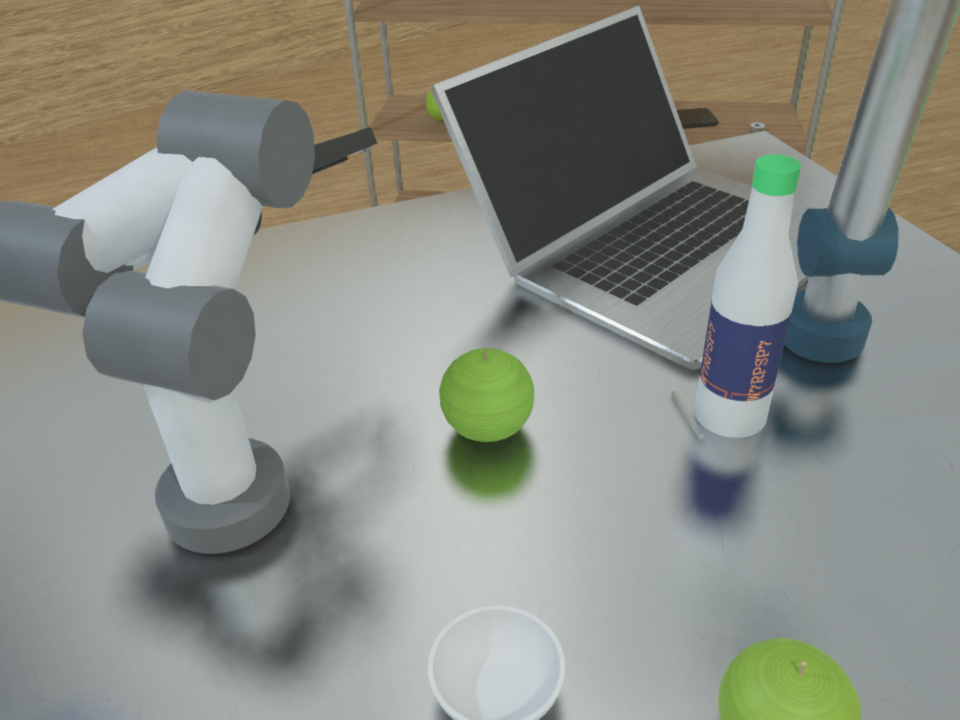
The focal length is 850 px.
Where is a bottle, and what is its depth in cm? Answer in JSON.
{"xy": [751, 308], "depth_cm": 62.5}
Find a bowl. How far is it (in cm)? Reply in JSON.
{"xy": [496, 665], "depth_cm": 54.3}
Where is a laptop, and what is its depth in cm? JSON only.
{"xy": [599, 184], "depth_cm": 97.2}
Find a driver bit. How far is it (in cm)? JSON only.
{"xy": [687, 415], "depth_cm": 72.1}
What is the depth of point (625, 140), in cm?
100.0
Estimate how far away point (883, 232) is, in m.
0.708
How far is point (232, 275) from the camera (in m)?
0.564
